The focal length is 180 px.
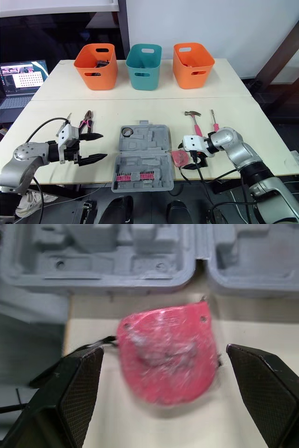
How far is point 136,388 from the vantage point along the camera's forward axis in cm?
10.7

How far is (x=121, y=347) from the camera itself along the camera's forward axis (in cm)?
10.9

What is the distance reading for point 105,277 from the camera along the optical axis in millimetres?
109

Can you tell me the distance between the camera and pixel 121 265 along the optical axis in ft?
0.410

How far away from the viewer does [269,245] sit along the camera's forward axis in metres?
0.128

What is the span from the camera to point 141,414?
0.113m

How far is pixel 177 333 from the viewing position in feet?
0.356

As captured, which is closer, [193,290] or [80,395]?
[80,395]

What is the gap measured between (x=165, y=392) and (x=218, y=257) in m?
0.096

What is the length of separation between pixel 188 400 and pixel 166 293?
0.069 m

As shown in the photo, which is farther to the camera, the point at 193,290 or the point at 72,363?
the point at 193,290

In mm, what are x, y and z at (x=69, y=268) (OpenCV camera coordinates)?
(-57, -47, 126)

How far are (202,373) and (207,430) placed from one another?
37 millimetres

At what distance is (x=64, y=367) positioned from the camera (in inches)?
2.70

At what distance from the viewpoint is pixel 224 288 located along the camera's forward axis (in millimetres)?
113

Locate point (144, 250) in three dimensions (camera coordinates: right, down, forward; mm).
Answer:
(-4, -59, 124)

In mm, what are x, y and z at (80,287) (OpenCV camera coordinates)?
(-43, -30, 111)

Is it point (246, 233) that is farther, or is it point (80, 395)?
point (246, 233)

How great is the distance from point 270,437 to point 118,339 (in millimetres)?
84

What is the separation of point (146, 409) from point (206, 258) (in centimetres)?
10.1
